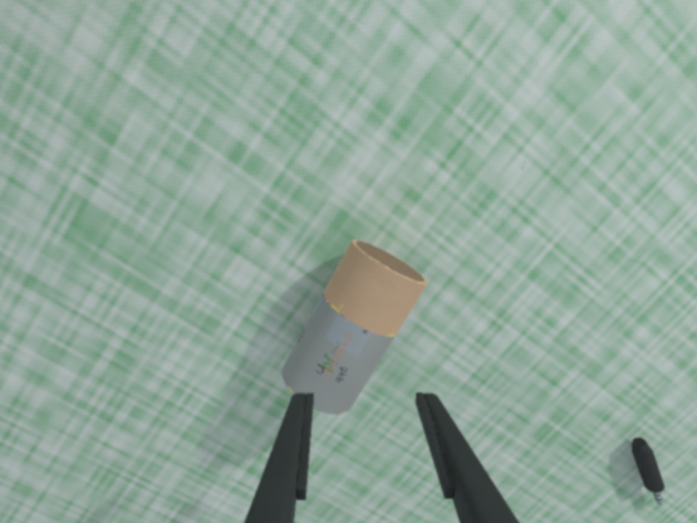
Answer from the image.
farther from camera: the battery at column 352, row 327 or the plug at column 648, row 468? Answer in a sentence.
Depth comparison of the battery at column 352, row 327 and the plug at column 648, row 468: the farther is the plug.
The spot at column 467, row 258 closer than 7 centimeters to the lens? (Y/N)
N.
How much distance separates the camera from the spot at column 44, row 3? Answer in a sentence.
Along the camera's viewing axis, the spot at column 44, row 3 is 13.3 centimeters out.
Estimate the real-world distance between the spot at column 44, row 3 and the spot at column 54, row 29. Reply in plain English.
Straight-line distance, the spot at column 44, row 3 to the spot at column 54, row 29: 0.8 centimeters.
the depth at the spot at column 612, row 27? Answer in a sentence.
The spot at column 612, row 27 has a depth from the camera of 14.7 centimeters.
